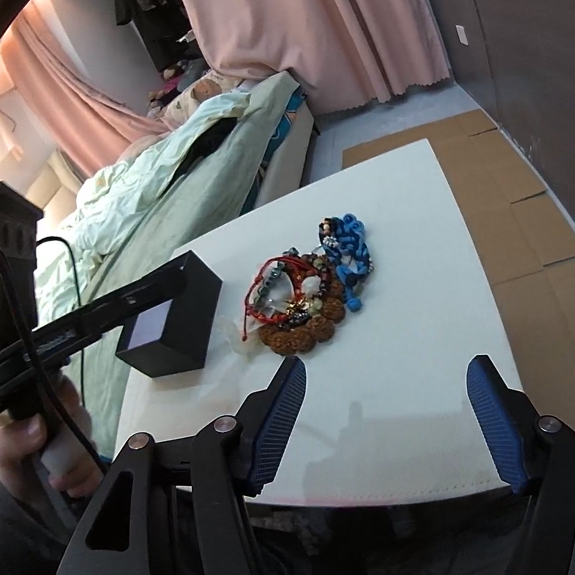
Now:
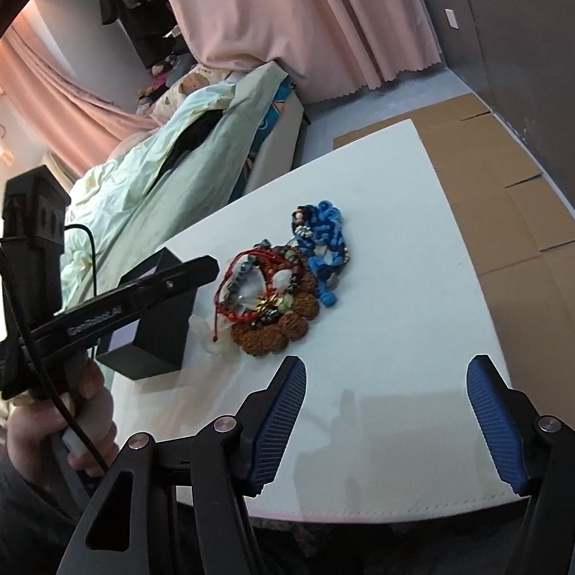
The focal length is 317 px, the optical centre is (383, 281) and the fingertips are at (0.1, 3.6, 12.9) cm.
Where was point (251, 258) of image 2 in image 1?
[280, 264]
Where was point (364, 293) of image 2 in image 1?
[387, 300]
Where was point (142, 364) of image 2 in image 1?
[163, 362]
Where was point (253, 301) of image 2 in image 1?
[282, 304]
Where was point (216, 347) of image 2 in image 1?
[243, 346]
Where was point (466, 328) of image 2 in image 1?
[479, 334]
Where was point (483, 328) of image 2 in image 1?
[496, 335]
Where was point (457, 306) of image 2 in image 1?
[471, 314]
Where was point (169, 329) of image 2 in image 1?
[194, 328]
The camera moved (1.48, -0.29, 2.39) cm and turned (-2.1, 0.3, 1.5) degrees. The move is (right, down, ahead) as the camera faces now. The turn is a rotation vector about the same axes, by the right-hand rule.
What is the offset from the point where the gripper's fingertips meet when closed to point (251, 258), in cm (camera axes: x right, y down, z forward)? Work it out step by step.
In image 1: (280, 264)
Lens distortion: too large to triangulate
Depth by eye ~ 23.6 cm
Right of the camera ~ -10.5 cm
Down from the camera ~ -1.8 cm
Offset = (right, down, depth) - fingertips = (-10.5, -1.8, 23.6) - (0.1, 3.6, 12.9) = (-10.6, -5.4, 10.7) cm
Between the fingers? no
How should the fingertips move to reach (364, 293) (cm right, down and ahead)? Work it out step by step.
In image 1: (387, 300)
Lens distortion: small
With the camera's turn undone = (387, 300) rotated by (2.1, -0.3, -1.5) degrees = (386, 288)
Shift in x = 386 - 364 = 22 px
Pixels from centre = 386 - 383 = 3 px
Depth = (focal length * move right - pixels from centre * move ahead) / shift = (317 * 1.48 - 3 * 2.39) / 22 = (469.16 - 7.17) / 22 = 461.99 / 22 = 21.0 cm
Right of the camera = (x - centre x) * depth / focal length = (364 - 383) * 21.0 / 317 = -1.3 cm
Down from the camera = (y - centre y) * depth / focal length = (293 - 281) * 21.0 / 317 = 0.8 cm
Offset = (right, down, depth) - fingertips = (-1.3, 0.8, 21.0) - (0.1, 3.6, 12.9) = (-1.4, -2.8, 8.1) cm
Between the fingers? no
